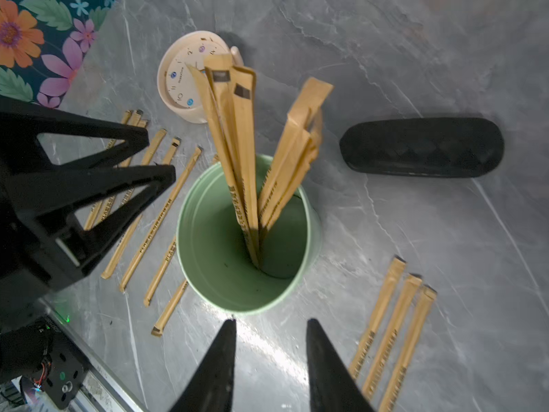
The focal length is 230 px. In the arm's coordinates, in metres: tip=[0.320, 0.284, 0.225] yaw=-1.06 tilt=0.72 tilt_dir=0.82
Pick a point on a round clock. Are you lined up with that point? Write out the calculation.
Round clock: at (197, 45)
Where the gripper would land if lowered vertically: (307, 279)
Offset right in the picture ≈ -0.154 m
Offset up in the picture ≈ 0.325 m
Picture right, in the arm's axes = (cos(yaw), sin(yaw)) = (cos(-1.06), sin(-1.06)) = (0.489, -0.872)
Picture up, in the arm's axes = (-sin(yaw), cos(yaw)) = (0.872, 0.489)
Move = offset right × picture right + offset up × picture up = -0.154 × (0.489, -0.872) + 0.325 × (0.872, 0.489) = (0.208, 0.293) m
Target = tip + move = (0.320, 0.284) + (0.208, 0.293) = (0.528, 0.577) m
Length of the move = √(0.208² + 0.293²) = 0.359 m
Lined up (within 0.02 m)? 0.359 ≥ 0.02, so no
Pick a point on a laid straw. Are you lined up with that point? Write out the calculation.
Laid straw: at (396, 268)
Where the gripper would land if lowered vertically: (307, 279)
Offset right in the picture ≈ 0.102 m
Offset up in the picture ≈ 0.015 m
Picture right, in the arm's axes = (cos(yaw), sin(yaw)) = (cos(-1.06), sin(-1.06)) = (0.489, -0.872)
Picture up, in the arm's axes = (-sin(yaw), cos(yaw)) = (0.872, 0.489)
Move = offset right × picture right + offset up × picture up = 0.102 × (0.489, -0.872) + 0.015 × (0.872, 0.489) = (0.063, -0.082) m
Target = tip + move = (0.320, 0.284) + (0.063, -0.082) = (0.383, 0.202) m
Length of the move = √(0.063² + (-0.082)²) = 0.103 m
Lined up (within 0.02 m)? 0.103 ≥ 0.02, so no
